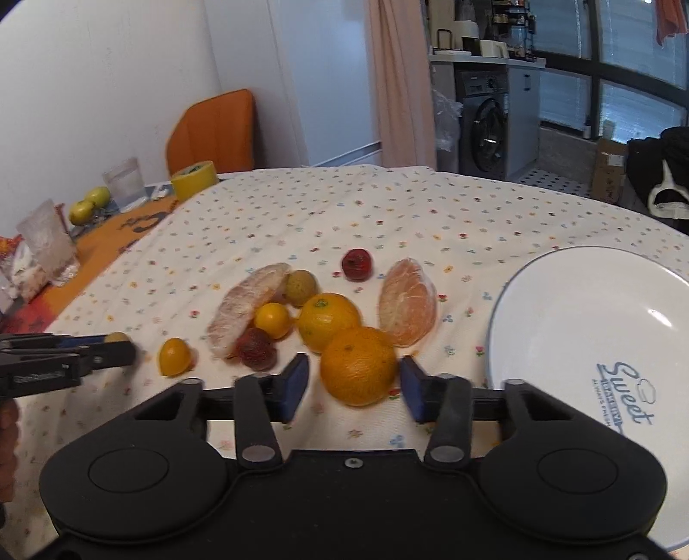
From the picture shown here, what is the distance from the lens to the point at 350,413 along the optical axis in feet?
0.539

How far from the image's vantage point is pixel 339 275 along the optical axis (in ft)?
0.859

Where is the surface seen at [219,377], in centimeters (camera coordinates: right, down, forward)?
(-8.9, 6.1, 19.4)

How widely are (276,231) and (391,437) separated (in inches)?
9.82

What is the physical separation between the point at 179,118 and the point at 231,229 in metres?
1.060

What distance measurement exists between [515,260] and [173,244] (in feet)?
1.197

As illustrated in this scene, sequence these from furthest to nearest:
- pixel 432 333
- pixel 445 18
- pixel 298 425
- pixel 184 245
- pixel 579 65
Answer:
pixel 579 65 → pixel 445 18 → pixel 184 245 → pixel 432 333 → pixel 298 425

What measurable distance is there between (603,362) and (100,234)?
73.7 centimetres

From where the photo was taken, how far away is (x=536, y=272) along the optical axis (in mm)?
178

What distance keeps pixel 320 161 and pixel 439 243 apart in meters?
0.795

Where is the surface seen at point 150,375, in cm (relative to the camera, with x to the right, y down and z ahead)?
(-15.1, 6.7, 19.7)

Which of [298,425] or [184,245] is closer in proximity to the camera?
[298,425]

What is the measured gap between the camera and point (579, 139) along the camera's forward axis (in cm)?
179.2

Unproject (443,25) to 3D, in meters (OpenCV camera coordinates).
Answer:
(0.433, -1.254, 1.130)

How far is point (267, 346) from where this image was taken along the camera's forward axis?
19.0cm

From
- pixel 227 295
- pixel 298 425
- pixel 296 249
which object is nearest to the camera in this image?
pixel 298 425

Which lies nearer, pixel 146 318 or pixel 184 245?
pixel 146 318

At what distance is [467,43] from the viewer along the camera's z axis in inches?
56.11

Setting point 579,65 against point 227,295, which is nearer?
point 227,295

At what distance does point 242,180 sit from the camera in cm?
48.2

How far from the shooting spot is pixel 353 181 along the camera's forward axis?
1.355 ft

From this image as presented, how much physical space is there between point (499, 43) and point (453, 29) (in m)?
0.344

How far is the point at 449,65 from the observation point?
1150 millimetres
